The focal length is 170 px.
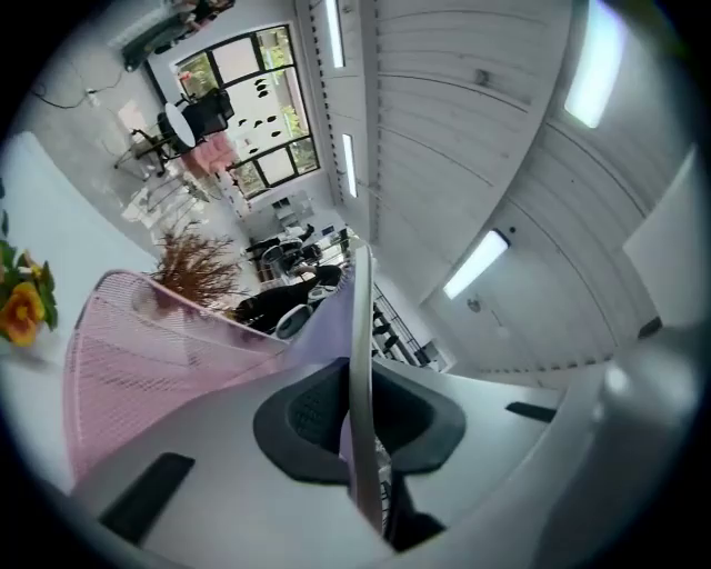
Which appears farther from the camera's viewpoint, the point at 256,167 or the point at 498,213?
the point at 256,167

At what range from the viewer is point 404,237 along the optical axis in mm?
3020

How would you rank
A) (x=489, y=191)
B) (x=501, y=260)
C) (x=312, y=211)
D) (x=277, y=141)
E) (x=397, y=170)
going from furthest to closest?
(x=312, y=211) → (x=277, y=141) → (x=397, y=170) → (x=501, y=260) → (x=489, y=191)

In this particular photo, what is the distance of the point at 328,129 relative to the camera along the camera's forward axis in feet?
10.180

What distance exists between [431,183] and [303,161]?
3.555 m

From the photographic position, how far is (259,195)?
3.772 metres

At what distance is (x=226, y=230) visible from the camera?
8.688 ft

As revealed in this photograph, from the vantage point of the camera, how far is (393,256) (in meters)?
3.835

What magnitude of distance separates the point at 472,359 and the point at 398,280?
233.5 centimetres

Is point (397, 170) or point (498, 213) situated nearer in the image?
point (498, 213)

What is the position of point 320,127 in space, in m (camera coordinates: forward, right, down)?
(2.999, -0.764, -3.505)

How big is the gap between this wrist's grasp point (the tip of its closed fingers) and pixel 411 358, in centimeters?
321.9

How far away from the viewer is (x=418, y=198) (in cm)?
216.7

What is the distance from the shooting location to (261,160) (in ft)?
10.398

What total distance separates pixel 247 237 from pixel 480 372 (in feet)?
19.210

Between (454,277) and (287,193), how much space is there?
401.4cm

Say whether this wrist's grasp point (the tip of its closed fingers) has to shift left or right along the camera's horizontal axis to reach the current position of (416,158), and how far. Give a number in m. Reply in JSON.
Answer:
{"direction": "right", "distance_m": 0.776}

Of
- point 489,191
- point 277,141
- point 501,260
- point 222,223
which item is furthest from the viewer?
point 277,141

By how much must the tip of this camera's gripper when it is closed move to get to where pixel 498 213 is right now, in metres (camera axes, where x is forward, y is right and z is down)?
(1.146, 1.386, -0.693)

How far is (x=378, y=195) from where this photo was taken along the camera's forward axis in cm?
295.8

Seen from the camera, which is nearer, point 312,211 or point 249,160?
point 249,160

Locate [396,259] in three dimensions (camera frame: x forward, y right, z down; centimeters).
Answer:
(382.8, 98.6, -48.2)

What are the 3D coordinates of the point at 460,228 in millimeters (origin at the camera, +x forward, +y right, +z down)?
(1778, 1289, -626)

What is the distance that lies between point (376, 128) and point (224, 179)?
310.2cm

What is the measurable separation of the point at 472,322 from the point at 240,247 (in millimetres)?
4528

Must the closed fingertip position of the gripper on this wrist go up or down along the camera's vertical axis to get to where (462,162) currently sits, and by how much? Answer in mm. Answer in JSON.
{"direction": "up", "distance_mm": 1223}

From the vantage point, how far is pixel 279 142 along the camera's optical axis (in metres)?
3.061
